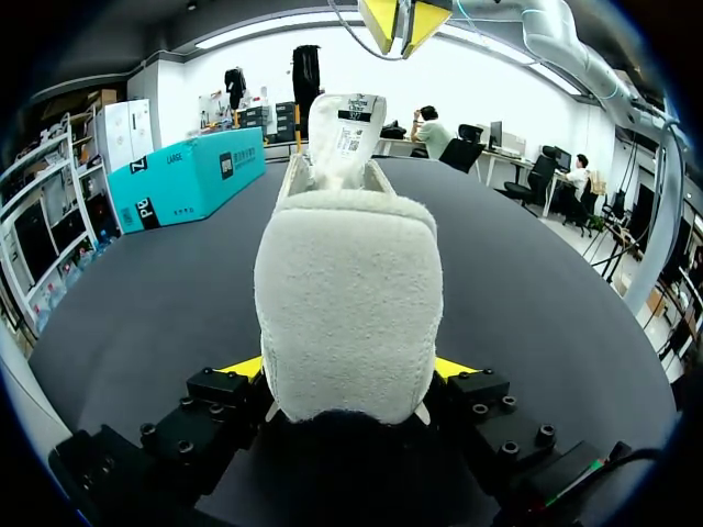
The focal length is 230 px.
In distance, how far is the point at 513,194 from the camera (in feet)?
7.069

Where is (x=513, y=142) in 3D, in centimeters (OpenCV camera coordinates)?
(265.1, -205.6, 262.8)

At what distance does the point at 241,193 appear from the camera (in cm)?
48.6

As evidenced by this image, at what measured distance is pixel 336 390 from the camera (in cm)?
6.0

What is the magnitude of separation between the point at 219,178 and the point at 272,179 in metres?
0.199

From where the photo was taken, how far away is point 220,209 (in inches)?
16.01

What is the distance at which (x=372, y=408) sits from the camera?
0.200 ft

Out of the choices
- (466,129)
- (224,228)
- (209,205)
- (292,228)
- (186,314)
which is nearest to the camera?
(292,228)

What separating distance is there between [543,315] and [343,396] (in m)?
0.222

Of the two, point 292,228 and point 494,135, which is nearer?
point 292,228

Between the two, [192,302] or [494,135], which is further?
[494,135]

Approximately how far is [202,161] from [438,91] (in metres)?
3.293

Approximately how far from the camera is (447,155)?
1.863 meters

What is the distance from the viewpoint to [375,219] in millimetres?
56

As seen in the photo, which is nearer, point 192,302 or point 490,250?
point 192,302

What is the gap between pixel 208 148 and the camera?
1.104ft

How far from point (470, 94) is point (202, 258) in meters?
3.719

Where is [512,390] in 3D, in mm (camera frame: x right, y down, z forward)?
(113, 84, 115)

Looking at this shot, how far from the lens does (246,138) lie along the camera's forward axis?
1.637 ft

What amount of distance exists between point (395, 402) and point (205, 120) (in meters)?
3.879

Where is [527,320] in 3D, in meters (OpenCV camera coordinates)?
(0.166, 0.047, 0.166)

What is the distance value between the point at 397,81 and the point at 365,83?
42.1 cm

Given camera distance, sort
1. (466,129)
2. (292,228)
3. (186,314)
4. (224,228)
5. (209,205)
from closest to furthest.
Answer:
(292,228) → (186,314) → (224,228) → (209,205) → (466,129)
